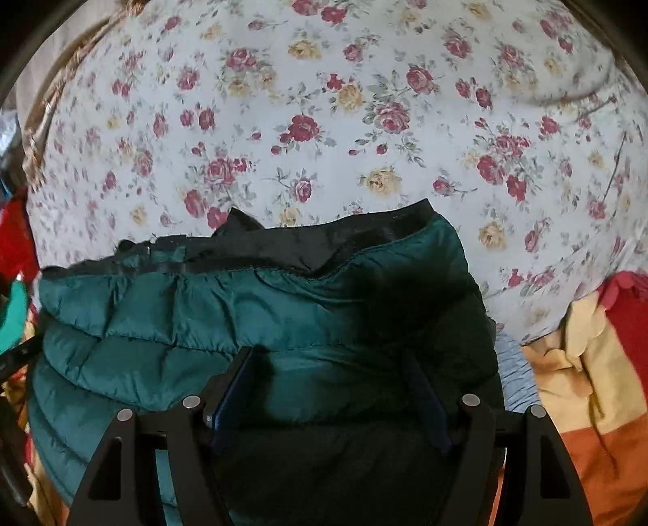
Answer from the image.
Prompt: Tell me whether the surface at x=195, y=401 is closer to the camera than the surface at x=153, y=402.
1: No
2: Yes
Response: 2

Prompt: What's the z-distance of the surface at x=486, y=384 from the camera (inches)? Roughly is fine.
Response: 4 in.

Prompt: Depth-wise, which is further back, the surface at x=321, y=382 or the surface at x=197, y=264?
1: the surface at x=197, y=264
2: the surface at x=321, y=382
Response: 1

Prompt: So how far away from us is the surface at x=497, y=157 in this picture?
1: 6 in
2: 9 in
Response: 1

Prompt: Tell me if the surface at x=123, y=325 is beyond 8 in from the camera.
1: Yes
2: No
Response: 2

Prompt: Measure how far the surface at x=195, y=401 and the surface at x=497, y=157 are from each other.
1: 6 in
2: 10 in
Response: 2

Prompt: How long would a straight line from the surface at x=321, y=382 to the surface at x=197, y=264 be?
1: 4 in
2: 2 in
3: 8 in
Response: 1

